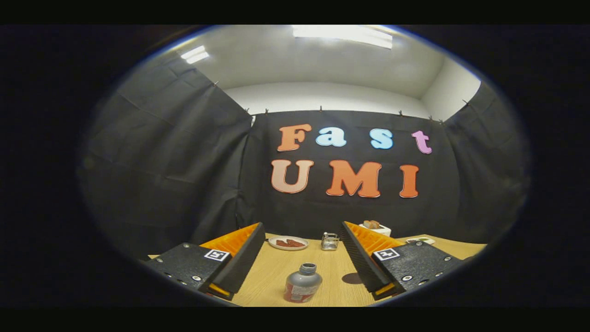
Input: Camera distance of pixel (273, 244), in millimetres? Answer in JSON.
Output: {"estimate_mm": 683}
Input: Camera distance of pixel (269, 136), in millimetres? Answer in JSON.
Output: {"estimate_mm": 1281}
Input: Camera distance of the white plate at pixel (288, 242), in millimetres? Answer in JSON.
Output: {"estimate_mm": 741}
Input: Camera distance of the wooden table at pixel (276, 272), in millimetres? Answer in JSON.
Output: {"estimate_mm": 424}
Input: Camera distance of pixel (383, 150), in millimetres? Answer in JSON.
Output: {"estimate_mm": 973}
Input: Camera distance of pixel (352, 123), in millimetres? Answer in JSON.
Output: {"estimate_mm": 1089}
